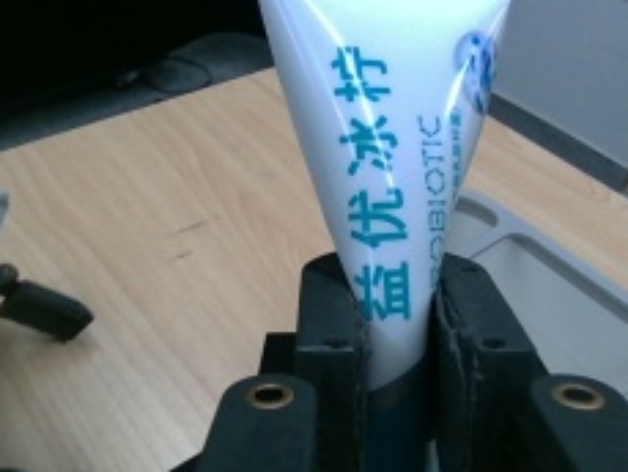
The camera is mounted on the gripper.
- The spot at pixel (209,388) or the spot at pixel (379,262), farther from camera?
= spot at pixel (209,388)
- How much distance separates the camera from the spot at pixel (470,113)? Measure in millimetres.
= 88
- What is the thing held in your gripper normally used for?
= Brushing teeth
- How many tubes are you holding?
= You are holding one tube.
- The white toothpaste tube at (390,111) — depth? Measure in millimetres.
= 86
- Quick one: depth of the spot at pixel (401,4)? Measure in millimetres.
= 87
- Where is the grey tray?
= The grey tray is on the wooden table, to the right of your gripper.
